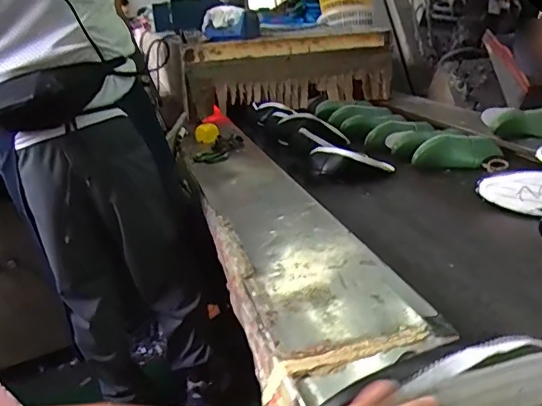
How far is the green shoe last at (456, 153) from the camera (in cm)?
139.4
